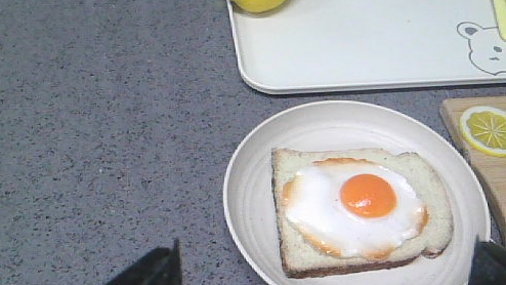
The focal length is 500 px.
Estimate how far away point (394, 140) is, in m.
0.434
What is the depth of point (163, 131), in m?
0.420
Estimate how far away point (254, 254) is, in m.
0.343
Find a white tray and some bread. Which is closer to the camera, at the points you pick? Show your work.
White tray: pixel (388, 15), depth ≈ 57.6 cm
Bread: pixel (302, 261), depth ≈ 34.1 cm
Compare the depths: 34.1 < 57.6
Closer: bread
